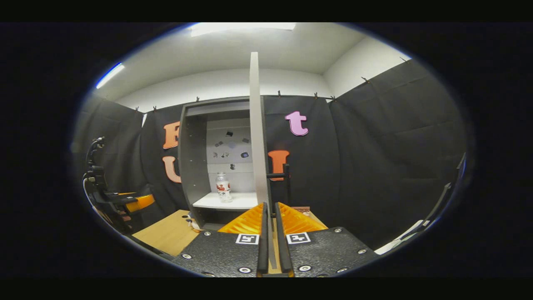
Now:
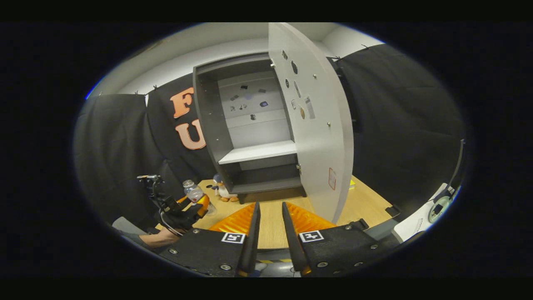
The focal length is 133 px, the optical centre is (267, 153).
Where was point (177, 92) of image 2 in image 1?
[171, 121]
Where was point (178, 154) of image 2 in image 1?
[161, 182]
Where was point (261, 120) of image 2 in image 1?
[240, 170]
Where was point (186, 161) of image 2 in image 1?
[167, 189]
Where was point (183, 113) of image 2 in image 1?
[172, 146]
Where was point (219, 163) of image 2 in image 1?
[192, 205]
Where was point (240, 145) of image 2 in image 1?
[217, 190]
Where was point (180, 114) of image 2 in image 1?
[169, 146]
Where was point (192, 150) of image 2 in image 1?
[174, 182]
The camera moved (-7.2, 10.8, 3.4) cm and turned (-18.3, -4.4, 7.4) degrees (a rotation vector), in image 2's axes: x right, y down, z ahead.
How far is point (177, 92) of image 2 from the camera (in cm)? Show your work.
Same point in image 1: (171, 121)
Lens distortion: too large to triangulate
Estimated depth ≈ 92.0 cm
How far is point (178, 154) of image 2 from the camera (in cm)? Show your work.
Same point in image 1: (161, 182)
Lens distortion: too large to triangulate
Estimated depth ≈ 110.2 cm
